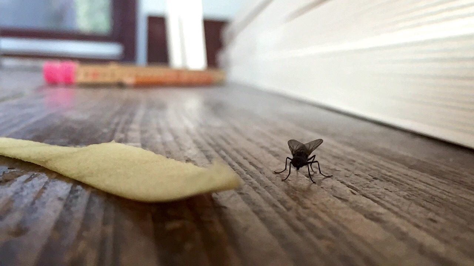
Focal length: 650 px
[request] Let me know the depth of the pink object at [59, 72]. I need it in centimeters. Leave out the unit.
[reply] 32.3
[request] Roughly how long would you say the pink object at [59, 72] is? I need it in centimeters. Leave out the unit.
[reply] 1.6
